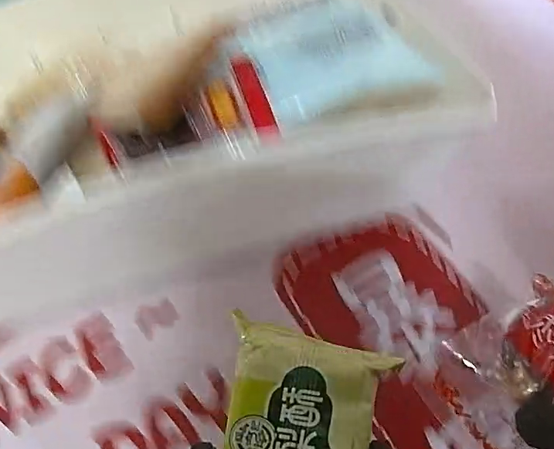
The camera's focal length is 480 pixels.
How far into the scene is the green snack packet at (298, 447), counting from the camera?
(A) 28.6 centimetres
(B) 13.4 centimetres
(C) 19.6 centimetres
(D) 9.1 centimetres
(D) 9.1 centimetres
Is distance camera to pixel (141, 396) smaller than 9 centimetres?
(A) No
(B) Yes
(A) No
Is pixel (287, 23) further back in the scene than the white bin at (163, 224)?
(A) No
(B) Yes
(B) Yes
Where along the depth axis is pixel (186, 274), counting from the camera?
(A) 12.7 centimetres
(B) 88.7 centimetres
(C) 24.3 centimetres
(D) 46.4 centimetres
(C) 24.3 centimetres
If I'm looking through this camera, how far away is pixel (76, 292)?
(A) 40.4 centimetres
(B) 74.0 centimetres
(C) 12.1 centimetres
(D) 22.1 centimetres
(D) 22.1 centimetres
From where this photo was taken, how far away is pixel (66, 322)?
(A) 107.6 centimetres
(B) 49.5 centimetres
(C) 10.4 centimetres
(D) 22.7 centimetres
(D) 22.7 centimetres
